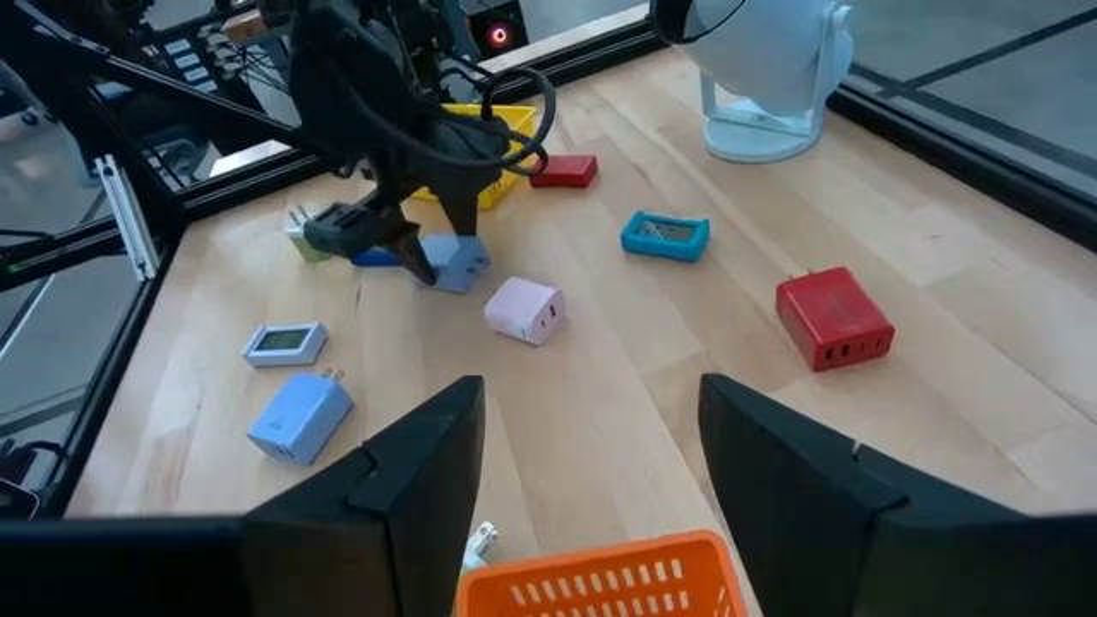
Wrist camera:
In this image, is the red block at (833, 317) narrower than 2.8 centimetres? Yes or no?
no
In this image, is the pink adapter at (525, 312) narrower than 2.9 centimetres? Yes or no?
no
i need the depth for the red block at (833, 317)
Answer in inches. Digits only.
12.9
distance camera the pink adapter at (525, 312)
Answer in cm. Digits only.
39.7
